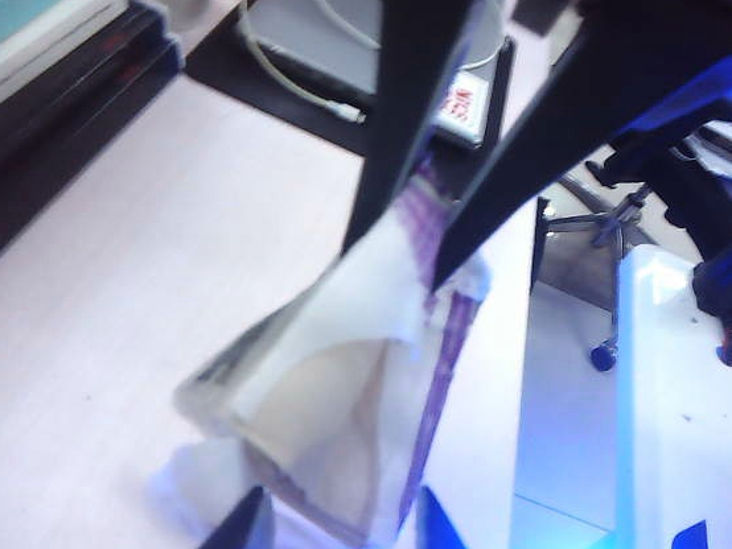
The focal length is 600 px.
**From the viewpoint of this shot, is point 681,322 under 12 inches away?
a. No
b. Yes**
a. No

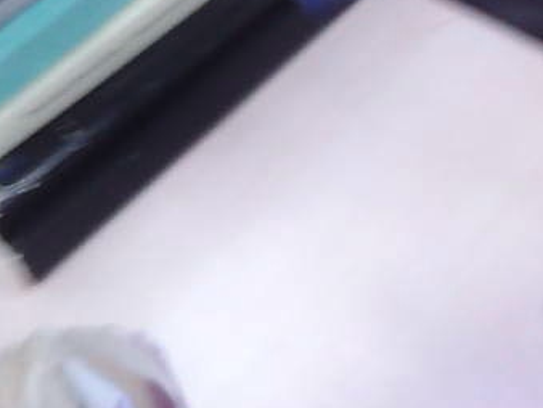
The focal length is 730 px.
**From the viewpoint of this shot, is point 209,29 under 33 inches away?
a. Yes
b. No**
a. Yes

